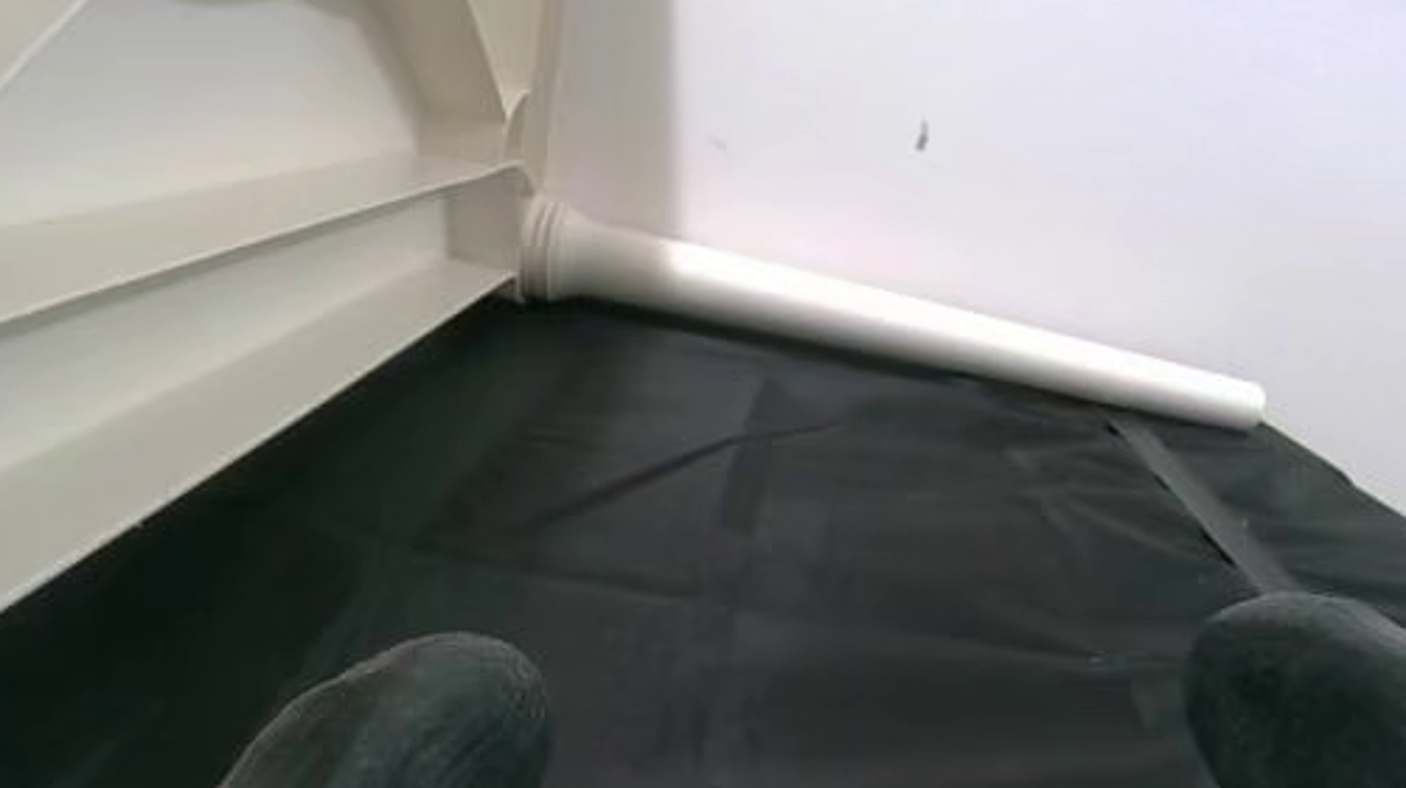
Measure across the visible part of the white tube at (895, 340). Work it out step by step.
Real size ≈ 34.5 cm
Endpoints: (525, 244), (1217, 425)
Size in the image = √((1217 - 525)² + (425 - 244)²) = 715 px
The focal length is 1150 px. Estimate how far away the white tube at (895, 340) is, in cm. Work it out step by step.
Depth = focal length · real size / size in the image = 1150 · 34.5 / 715 = 55.5 cm
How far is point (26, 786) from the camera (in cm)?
17.4
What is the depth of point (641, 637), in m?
0.259
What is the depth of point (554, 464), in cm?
35.0
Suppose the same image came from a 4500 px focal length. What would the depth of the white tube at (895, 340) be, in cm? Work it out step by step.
Depth = focal length · real size / size in the image = 4500 · 34.5 / 715 = 217.1 cm
